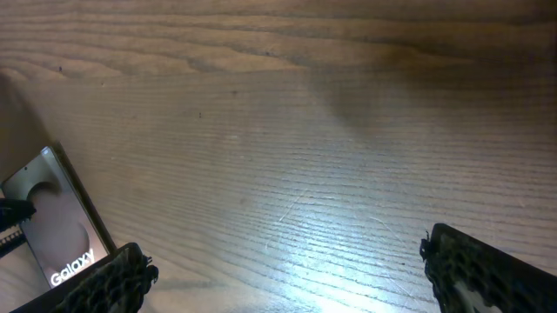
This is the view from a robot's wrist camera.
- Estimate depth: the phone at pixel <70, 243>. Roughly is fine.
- Roughly 0.30 m
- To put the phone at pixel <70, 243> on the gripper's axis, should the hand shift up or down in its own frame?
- Down
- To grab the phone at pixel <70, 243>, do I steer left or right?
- Left
